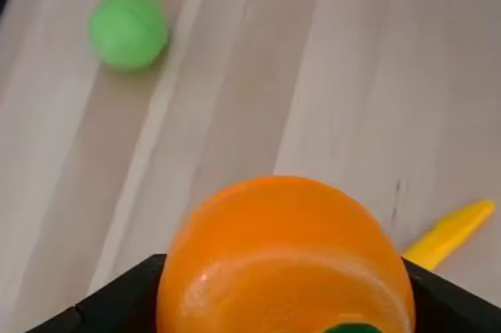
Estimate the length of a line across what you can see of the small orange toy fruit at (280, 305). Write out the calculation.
True size ≈ 4.7 cm
Opposite edges: (159, 305), (413, 305)
Size in pixels = 413 - 159 = 254 px
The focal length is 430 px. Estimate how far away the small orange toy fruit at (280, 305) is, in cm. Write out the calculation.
Distance = focal length * true size / size in pixels = 430 * 4.7 / 254 = 8.0 cm
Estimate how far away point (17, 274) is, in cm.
26.6
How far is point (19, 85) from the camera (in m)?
0.31
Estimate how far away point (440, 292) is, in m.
0.08
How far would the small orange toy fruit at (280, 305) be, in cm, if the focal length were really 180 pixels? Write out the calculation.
Distance = focal length * true size / size in pixels = 180 * 4.7 / 254 = 3.3 cm
